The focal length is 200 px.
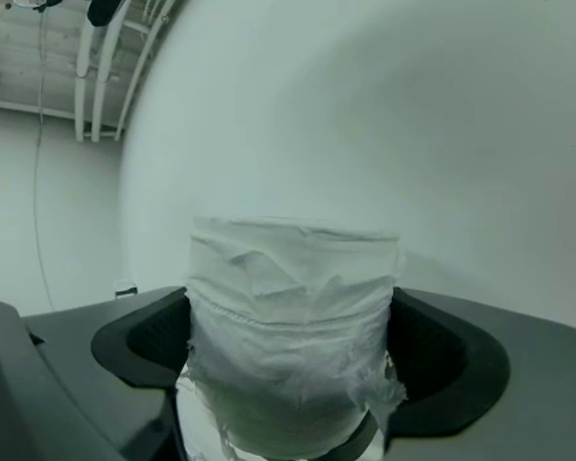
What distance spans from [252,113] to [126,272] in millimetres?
1573

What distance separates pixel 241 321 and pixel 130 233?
1.171 meters

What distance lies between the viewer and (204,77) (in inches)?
11.81

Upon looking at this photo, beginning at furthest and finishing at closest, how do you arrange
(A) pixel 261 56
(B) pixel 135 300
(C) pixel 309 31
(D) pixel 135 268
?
(D) pixel 135 268 > (A) pixel 261 56 > (C) pixel 309 31 > (B) pixel 135 300

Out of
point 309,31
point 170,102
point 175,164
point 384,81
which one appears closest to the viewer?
point 384,81

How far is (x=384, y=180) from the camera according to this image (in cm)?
12.5

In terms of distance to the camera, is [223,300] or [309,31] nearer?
[223,300]

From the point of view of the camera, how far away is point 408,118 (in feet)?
0.351

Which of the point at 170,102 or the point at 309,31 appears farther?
the point at 170,102

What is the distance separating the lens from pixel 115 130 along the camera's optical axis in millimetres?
1446

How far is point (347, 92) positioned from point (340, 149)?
0.049m

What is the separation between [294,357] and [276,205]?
0.448ft

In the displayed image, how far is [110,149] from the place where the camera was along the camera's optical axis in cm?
155.9

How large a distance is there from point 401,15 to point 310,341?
228mm

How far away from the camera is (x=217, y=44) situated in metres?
0.272

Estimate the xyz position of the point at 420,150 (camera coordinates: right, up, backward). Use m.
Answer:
(0.086, 0.048, -0.106)

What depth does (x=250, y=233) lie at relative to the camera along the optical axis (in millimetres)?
89

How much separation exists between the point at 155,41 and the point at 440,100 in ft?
4.989

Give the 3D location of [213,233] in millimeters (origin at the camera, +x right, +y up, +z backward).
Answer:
(-35, -2, -92)

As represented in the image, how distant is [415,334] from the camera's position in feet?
0.245

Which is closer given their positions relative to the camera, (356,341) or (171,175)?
(356,341)

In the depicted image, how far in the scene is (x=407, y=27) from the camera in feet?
0.291

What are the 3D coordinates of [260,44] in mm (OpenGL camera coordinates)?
(-40, 244, -194)
